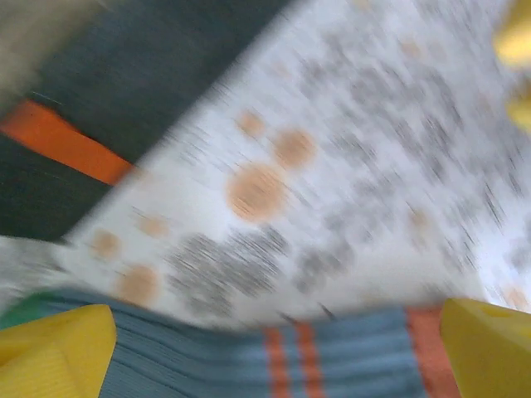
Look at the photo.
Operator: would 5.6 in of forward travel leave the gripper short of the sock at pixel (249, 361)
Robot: Nope
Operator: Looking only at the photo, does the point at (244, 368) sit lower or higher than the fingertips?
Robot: The point at (244, 368) is lower in the photo.
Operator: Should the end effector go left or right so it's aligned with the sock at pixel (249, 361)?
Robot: Should be left.
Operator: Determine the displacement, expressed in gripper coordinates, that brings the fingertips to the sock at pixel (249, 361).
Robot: It's 0.5 in left, 4.1 in down and 2.5 in forward in the gripper's frame.
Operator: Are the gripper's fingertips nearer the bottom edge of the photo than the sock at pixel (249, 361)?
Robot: Nope.
